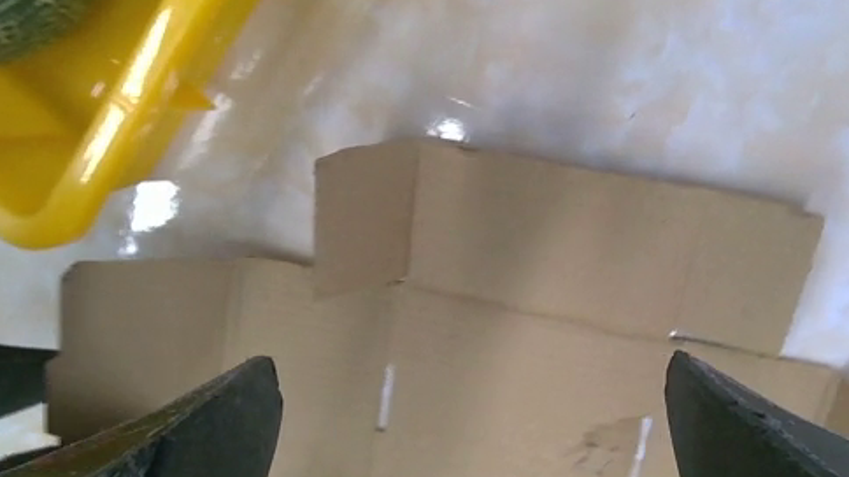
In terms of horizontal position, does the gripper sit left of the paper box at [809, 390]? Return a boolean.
True

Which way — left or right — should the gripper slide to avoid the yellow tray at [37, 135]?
Right.

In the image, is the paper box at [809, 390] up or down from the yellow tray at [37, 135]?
Down.

